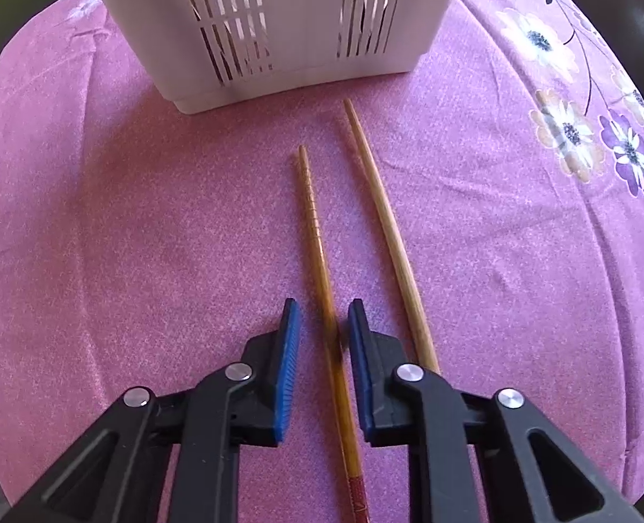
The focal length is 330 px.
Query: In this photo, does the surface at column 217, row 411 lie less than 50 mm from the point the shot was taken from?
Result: nope
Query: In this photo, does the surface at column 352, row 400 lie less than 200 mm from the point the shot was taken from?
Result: yep
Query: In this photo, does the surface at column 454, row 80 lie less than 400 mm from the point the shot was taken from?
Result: yep
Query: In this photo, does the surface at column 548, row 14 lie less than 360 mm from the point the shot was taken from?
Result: yep
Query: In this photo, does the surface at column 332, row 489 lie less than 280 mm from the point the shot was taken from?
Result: yep
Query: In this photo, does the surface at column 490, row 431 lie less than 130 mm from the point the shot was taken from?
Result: yep
